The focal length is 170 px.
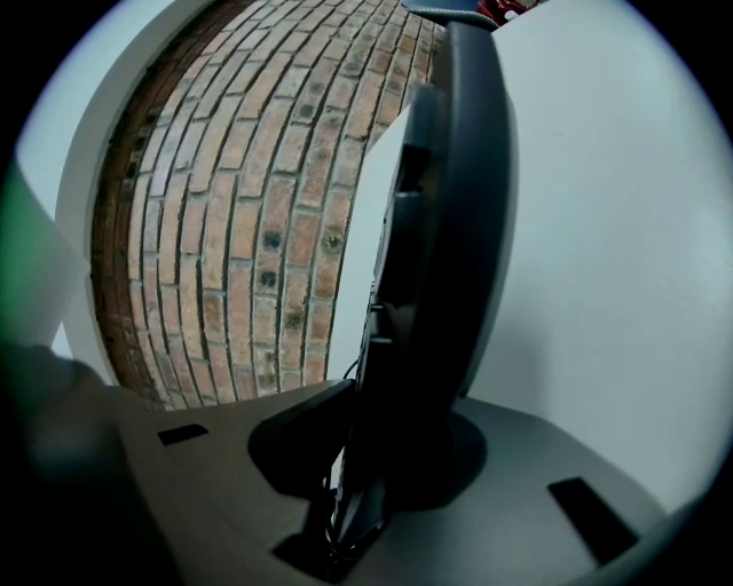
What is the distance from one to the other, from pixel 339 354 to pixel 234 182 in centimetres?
46.4

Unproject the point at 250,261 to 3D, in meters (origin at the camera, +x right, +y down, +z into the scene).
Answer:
(-0.271, -0.076, 0.357)

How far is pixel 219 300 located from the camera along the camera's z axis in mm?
351

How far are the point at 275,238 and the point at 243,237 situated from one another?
76 mm

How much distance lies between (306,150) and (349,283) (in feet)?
1.09

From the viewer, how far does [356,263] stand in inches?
13.00

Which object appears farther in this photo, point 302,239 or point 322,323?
point 322,323

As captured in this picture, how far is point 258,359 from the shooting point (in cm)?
41.6

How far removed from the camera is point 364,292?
0.28 meters

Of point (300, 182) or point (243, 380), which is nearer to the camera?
point (300, 182)

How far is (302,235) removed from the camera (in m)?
0.38

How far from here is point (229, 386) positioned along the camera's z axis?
40.5 cm

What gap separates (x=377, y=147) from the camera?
297 millimetres

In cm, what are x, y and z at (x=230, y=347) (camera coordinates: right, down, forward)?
(-36.3, 14.0, 38.4)

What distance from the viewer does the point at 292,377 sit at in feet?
1.50

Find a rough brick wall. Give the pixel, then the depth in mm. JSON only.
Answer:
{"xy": [228, 206], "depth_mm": 310}

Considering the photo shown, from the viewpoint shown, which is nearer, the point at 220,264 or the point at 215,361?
the point at 220,264

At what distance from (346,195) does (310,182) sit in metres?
0.09
